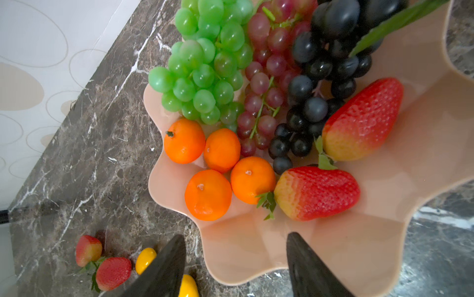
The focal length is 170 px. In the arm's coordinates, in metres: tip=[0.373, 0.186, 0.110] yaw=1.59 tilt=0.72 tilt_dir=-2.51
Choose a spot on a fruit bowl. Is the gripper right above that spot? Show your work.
Fruit bowl: at (422, 163)
Going straight down, the gripper lands at: (266, 212)
Error right in the image ~ 0.101 m
Error up in the image ~ 0.041 m
Image right, in the arm's axes = (cos(yaw), sin(yaw)) = (cos(1.59), sin(1.59)) = (-0.019, 1.000)
Image up, in the arm's axes = (-sin(yaw), cos(yaw)) = (-1.000, -0.019)
Move = error right * image right + error up * image up = 0.101 * (-0.019, 1.000) + 0.041 * (-1.000, -0.019) = (-0.043, 0.100) m
Target = tip + move = (0.373, 0.186) + (-0.043, 0.100) = (0.330, 0.286) m
Distance to move = sqrt((-0.043)**2 + 0.100**2) = 0.109 m
Lined up (within 0.02 m)? 0.109 >= 0.02, so no
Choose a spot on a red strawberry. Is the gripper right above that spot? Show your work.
Red strawberry: at (358, 128)
Going straight down, the gripper lands at: (266, 212)
Error right in the image ~ 0.069 m
Error up in the image ~ 0.063 m
Image right, in the arm's axes = (cos(yaw), sin(yaw)) = (cos(1.59), sin(1.59)) = (-0.019, 1.000)
Image up, in the arm's axes = (-sin(yaw), cos(yaw)) = (-1.000, -0.019)
Move = error right * image right + error up * image up = 0.069 * (-0.019, 1.000) + 0.063 * (-1.000, -0.019) = (-0.064, 0.068) m
Target = tip + move = (0.373, 0.186) + (-0.064, 0.068) = (0.309, 0.254) m
Distance to move = sqrt((-0.064)**2 + 0.068**2) = 0.093 m
Lined up (within 0.02 m)? 0.093 >= 0.02, so no
